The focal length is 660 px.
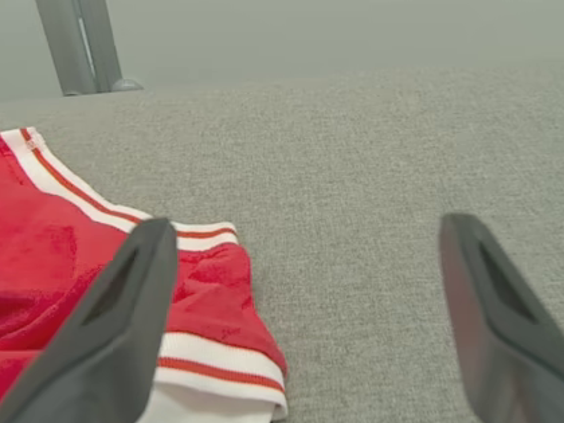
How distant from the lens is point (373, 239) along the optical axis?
0.29 meters

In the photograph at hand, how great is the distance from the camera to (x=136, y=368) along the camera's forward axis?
8.5cm

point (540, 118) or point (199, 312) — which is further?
point (540, 118)

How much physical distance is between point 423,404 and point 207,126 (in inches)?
8.86

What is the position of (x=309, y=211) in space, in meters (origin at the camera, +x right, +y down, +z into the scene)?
(0.013, 0.000, 0.311)

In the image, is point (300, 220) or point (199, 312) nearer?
point (199, 312)

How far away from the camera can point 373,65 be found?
781mm

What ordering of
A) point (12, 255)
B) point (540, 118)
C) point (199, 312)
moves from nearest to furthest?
point (199, 312) < point (12, 255) < point (540, 118)

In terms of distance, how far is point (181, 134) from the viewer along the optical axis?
384 mm

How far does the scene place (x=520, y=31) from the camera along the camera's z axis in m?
0.76

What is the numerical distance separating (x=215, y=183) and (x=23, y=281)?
0.13 metres

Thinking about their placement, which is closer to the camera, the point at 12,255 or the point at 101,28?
the point at 12,255

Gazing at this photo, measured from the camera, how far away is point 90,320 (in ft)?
0.28

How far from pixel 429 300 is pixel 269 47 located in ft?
1.84

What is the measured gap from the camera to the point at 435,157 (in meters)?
0.35

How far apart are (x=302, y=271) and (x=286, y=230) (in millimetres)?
30

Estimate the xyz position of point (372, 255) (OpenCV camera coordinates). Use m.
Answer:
(0.038, 0.019, 0.282)

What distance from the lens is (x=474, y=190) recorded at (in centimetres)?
32.2

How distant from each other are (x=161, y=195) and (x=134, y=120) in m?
0.10

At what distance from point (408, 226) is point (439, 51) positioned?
0.53 metres

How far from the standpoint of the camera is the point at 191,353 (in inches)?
7.96

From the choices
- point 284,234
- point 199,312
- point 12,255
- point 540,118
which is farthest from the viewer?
point 540,118

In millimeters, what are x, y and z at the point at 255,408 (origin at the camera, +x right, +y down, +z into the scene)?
(-8, 64, 216)
